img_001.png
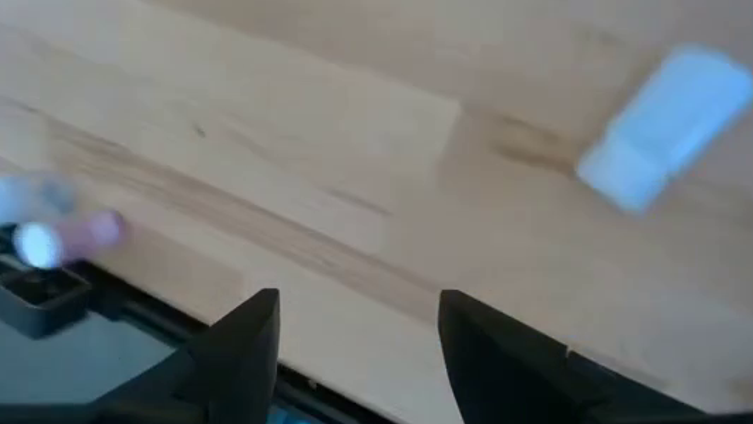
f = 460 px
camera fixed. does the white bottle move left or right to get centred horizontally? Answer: left
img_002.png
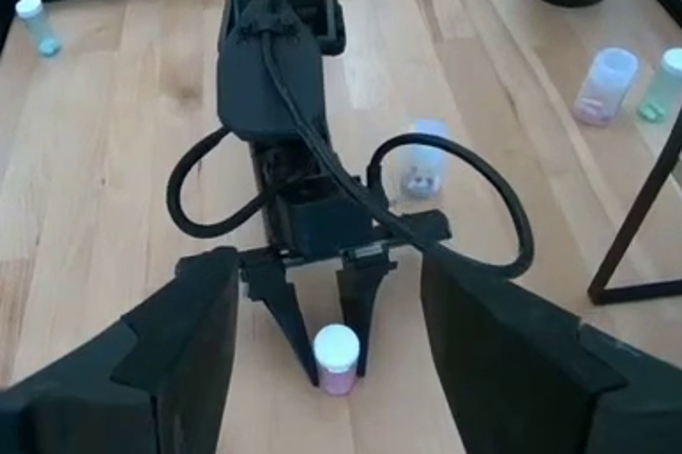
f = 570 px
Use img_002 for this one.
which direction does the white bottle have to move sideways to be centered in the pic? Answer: left
